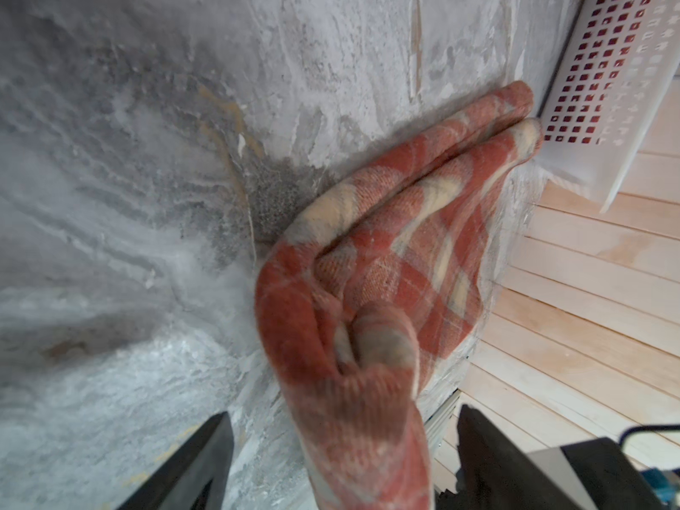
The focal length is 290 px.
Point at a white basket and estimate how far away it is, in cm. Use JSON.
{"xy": [630, 38], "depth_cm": 29.0}
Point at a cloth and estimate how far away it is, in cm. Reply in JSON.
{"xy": [398, 257], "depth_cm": 18.4}
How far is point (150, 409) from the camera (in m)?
0.11
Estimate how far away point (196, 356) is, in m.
0.12
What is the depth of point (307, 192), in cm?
13.0
